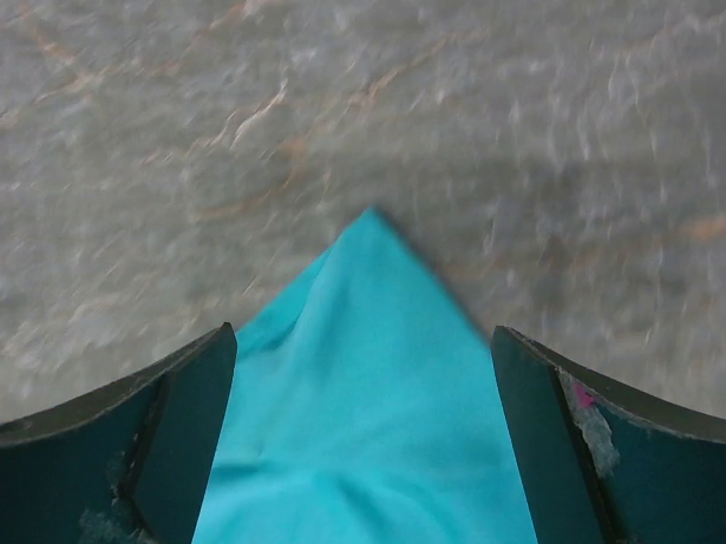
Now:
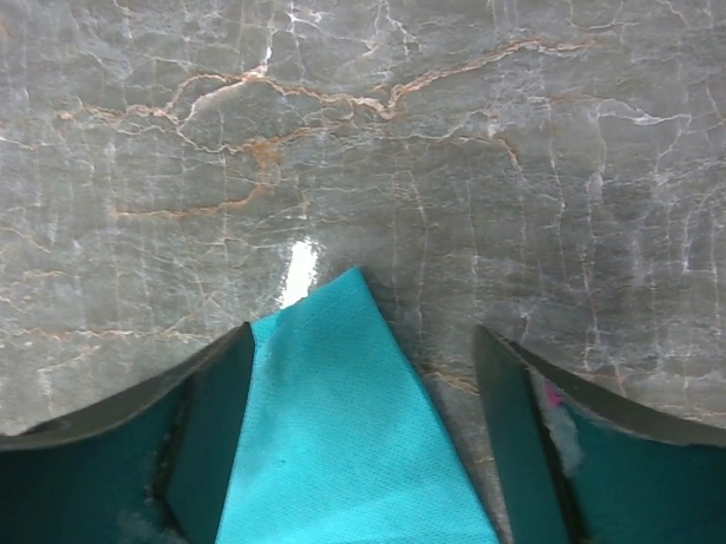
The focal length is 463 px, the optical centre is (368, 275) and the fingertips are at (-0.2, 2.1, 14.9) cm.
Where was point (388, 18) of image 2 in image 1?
[358, 43]
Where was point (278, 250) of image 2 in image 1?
[313, 214]
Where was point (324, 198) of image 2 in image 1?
[339, 170]
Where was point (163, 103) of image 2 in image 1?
[217, 133]
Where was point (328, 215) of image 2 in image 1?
[344, 181]
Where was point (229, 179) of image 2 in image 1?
[270, 174]
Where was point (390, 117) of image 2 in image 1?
[371, 106]
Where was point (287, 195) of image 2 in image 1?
[313, 173]
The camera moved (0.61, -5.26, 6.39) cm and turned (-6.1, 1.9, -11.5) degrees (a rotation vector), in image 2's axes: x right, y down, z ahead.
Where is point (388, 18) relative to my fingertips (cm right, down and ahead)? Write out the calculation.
Match in image 1: (358, 43)
Lens distortion: small
Without the rotation = (358, 43) rotated by (6.1, -1.9, 11.5) degrees = (396, -21)
Disparity in y = -21 - 18 = -39 px
Pixels from centre = -21 - 275 = -296 px
Depth = (focal length * move down - pixels from centre * move ahead) / disparity = (463 * (-5.26) - (-296) * 6.39) / (-39) = (-2435.38 - (-1891.44)) / (-39) = -543.94 / (-39) = 13.9 cm
Right of the camera = (x - centre x) * depth / focal length = (388 - 368) * 13.9 / 463 = 0.6 cm
Down from the camera = (y - centre y) * depth / focal length = (18 - 275) * 13.9 / 463 = -7.7 cm
From the fingertips = (right, down, depth) - fingertips = (0.6, -7.7, 13.9) - (-0.2, 2.1, 14.9) = (0.8, -9.8, -1.0) cm
Between the fingers? no
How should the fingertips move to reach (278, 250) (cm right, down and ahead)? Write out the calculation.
Match in image 1: (313, 214)
Lens distortion: small
Without the rotation = (313, 214) rotated by (6.1, -1.9, 11.5) degrees = (315, 151)
Disparity in y = 151 - 250 = -99 px
Pixels from centre = 151 - 275 = -124 px
Depth = (focal length * move down - pixels from centre * move ahead) / disparity = (463 * (-5.26) - (-124) * 6.39) / (-99) = (-2435.38 - (-792.36)) / (-99) = -1643.02 / (-99) = 16.6 cm
Right of the camera = (x - centre x) * depth / focal length = (278 - 368) * 16.6 / 463 = -3.2 cm
Down from the camera = (y - centre y) * depth / focal length = (250 - 275) * 16.6 / 463 = -0.9 cm
From the fingertips = (right, down, depth) - fingertips = (-3.2, -0.9, 16.6) - (-0.2, 2.1, 14.9) = (-3.0, -3.0, 1.7) cm
Between the fingers? no
